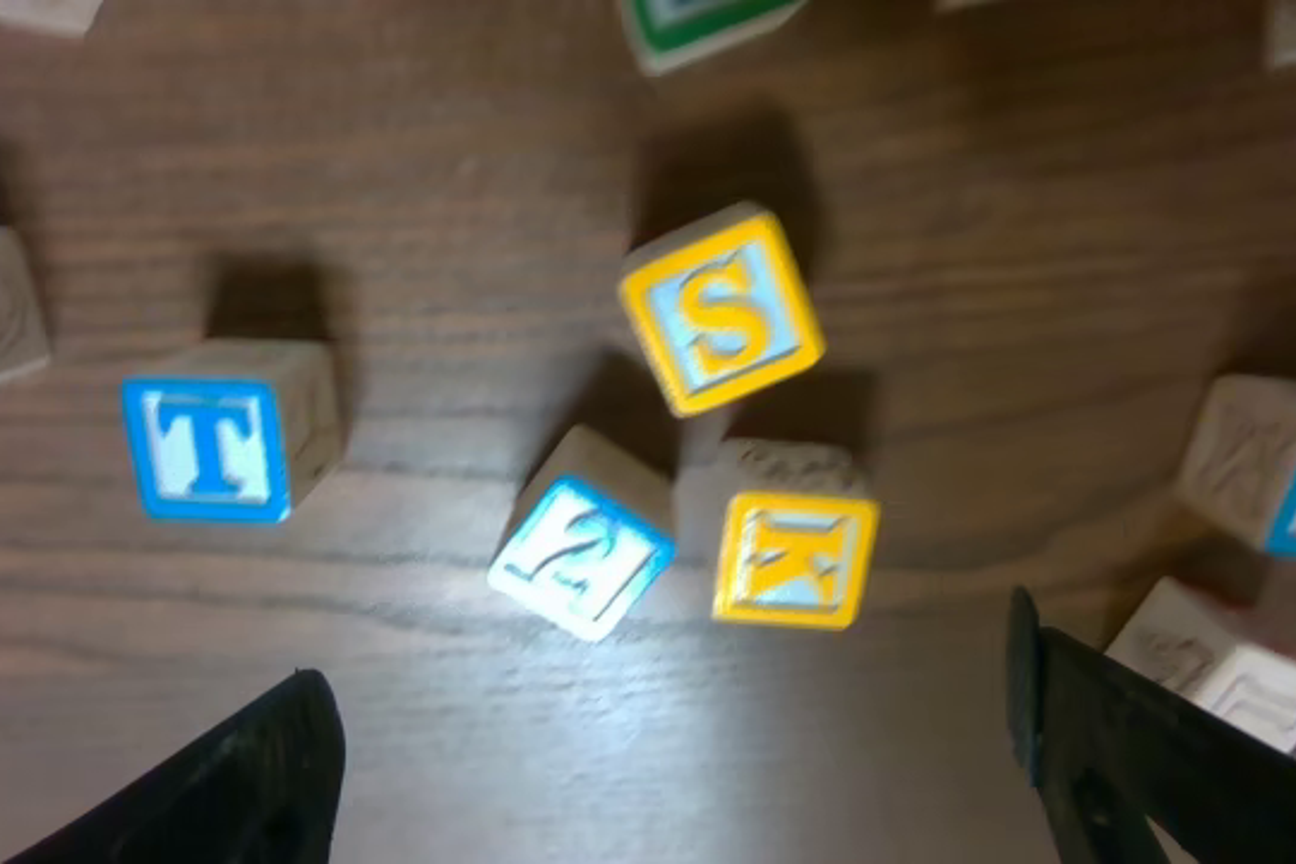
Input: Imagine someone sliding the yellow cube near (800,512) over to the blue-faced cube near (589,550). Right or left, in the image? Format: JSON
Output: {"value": "left"}
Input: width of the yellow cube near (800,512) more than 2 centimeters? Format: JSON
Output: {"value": true}
